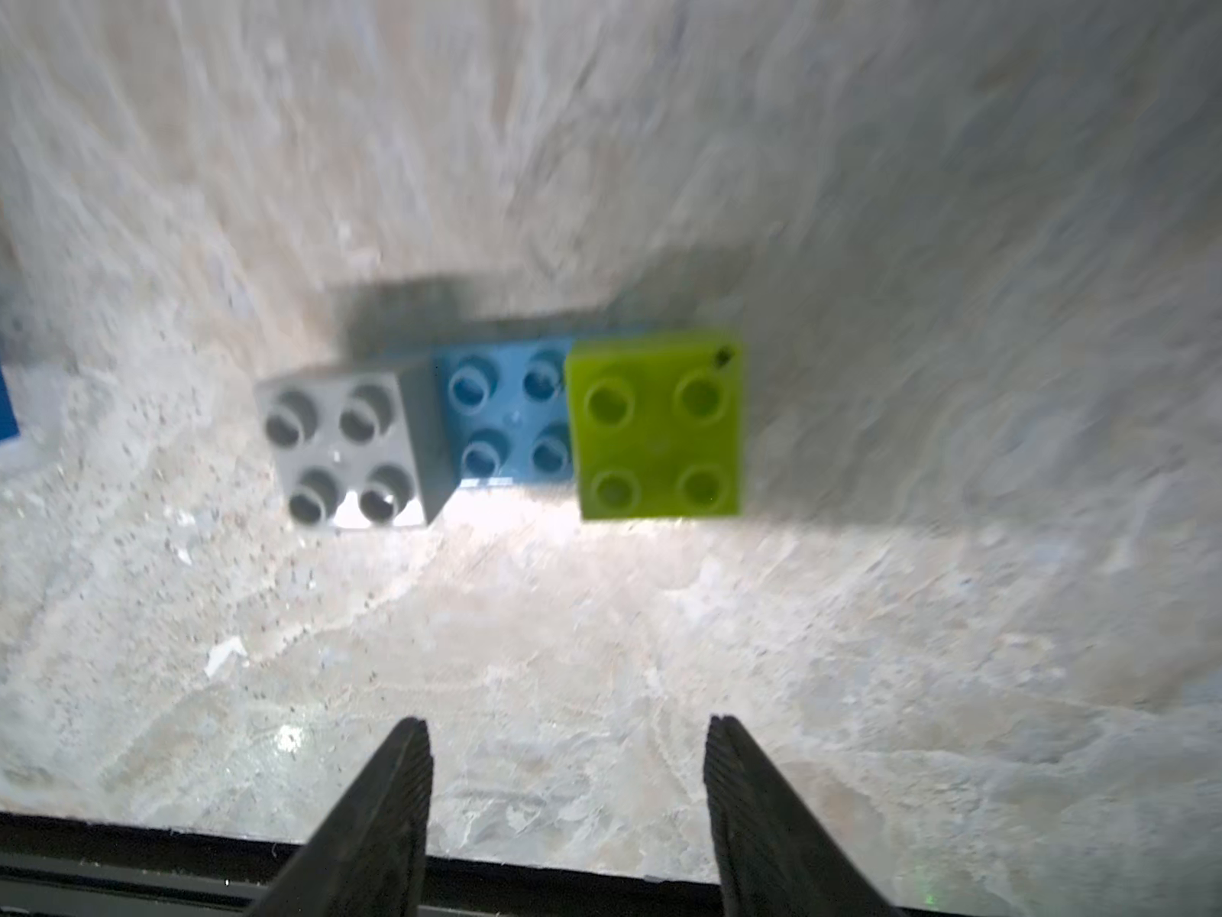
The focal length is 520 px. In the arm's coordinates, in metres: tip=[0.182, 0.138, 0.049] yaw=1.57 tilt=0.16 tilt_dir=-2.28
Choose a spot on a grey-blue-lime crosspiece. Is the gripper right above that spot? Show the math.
Grey-blue-lime crosspiece: pixel (512, 425)
Spot straight below the gripper: (586, 579)
Gap right in the picture ≈ -0.017 m
Gap up in the picture ≈ 0.044 m
Picture right, in the arm's axes = (cos(yaw), sin(yaw)) = (cos(1.57), sin(1.57)) = (0.001, 1.000)
Picture up, in the arm's axes = (-sin(yaw), cos(yaw)) = (-1.000, 0.001)
Move = gap right · picture right + gap up · picture up = -0.017 · (0.001, 1.000) + 0.044 · (-1.000, 0.001) = (-0.044, -0.017) m
New position = tip + move = (0.182, 0.138) + (-0.044, -0.017) = (0.138, 0.121) m
Length of the move = √((-0.044)² + (-0.017)²) = 0.047 m
Lined up (within 0.02 m)? 0.047 ≥ 0.02, so no
